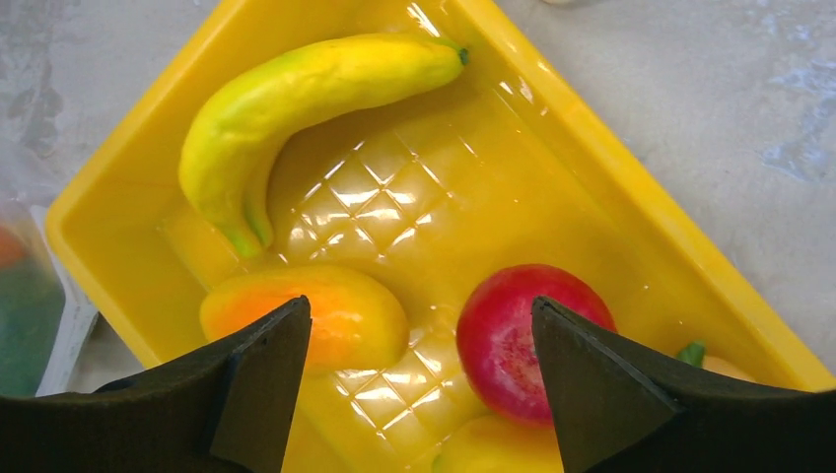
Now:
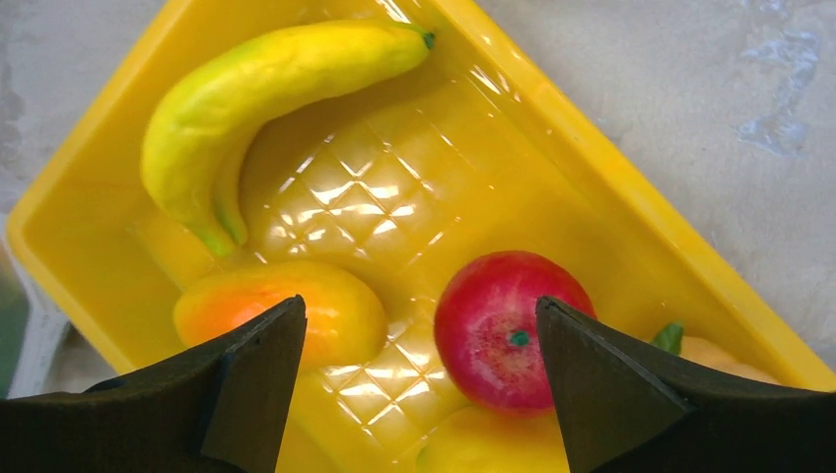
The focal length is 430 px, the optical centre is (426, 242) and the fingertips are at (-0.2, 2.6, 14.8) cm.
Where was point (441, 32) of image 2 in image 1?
[474, 48]
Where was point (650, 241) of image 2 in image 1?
[673, 260]
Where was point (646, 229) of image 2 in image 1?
[671, 248]
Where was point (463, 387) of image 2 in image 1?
[485, 396]
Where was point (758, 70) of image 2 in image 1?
[784, 97]
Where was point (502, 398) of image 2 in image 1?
[524, 409]
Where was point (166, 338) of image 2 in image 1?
[192, 336]
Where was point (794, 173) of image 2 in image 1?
[816, 199]
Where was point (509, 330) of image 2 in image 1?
[533, 342]
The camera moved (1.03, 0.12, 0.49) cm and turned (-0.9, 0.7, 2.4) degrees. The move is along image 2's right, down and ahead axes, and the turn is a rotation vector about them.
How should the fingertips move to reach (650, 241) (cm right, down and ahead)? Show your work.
Same point in image 1: (673, 260)
Lens distortion: small, but the shift is too small to rely on once the turn is undone
Estimated depth ≈ 18.1 cm
Right of the camera = (x - centre x) · depth / focal length = (650 - 426) · 18.1 / 430 = 9.4 cm
Down from the camera = (y - centre y) · depth / focal length = (241 - 242) · 18.1 / 430 = 0.0 cm
From the fingertips = (right, down, depth) - fingertips = (9.4, 0.0, 18.1) - (-0.2, 2.6, 14.8) = (9.6, -2.6, 3.3) cm
Between the fingers? no
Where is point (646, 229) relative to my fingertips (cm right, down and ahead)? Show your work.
Same point in image 1: (671, 248)
Lens distortion: small
With the camera's turn undone = (671, 248) rotated by (0.9, -0.7, -2.4) degrees = (664, 231)
Disparity in x = 664 - 646 = 18 px
Pixels from centre = 664 - 426 = 238 px
Depth = (focal length · move right - pixels from centre · move ahead) / disparity = (430 · 1.03 - 238 · 0.49) / 18 = (442.9 - 116.62) / 18 = 326.28 / 18 = 18.1 cm
Right of the camera = (x - centre x) · depth / focal length = (646 - 426) · 18.1 / 430 = 9.3 cm
Down from the camera = (y - centre y) · depth / focal length = (229 - 242) · 18.1 / 430 = -0.5 cm
From the fingertips = (right, down, depth) - fingertips = (9.3, -0.5, 18.1) - (-0.2, 2.6, 14.8) = (9.5, -3.1, 3.3) cm
Between the fingers? no
